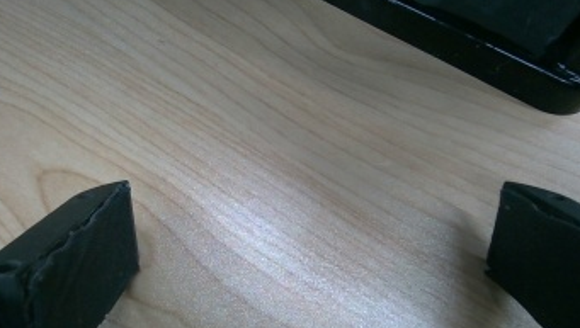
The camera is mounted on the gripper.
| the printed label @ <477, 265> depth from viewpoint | No printed label in view |
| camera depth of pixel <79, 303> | 64 mm |
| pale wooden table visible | Y |
